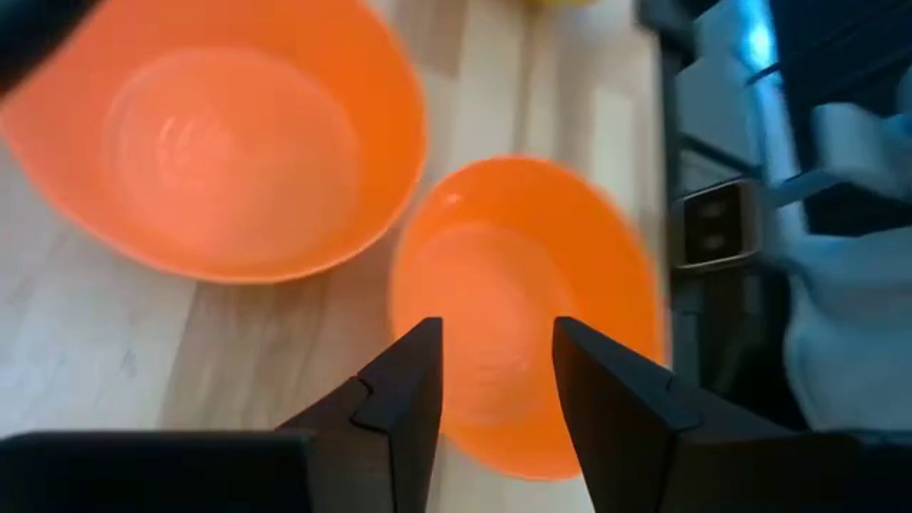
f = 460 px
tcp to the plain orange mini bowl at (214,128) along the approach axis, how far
84 mm in the pointing direction.

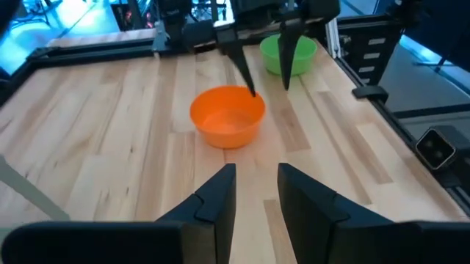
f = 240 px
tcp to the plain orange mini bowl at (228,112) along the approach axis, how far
319 mm in the pointing direction.

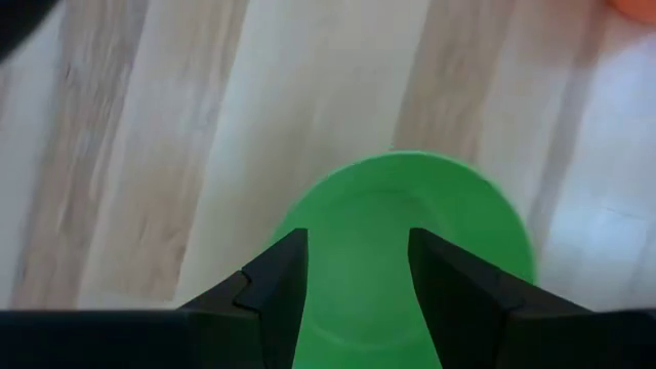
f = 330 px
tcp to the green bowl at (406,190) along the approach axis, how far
62 mm in the pointing direction.

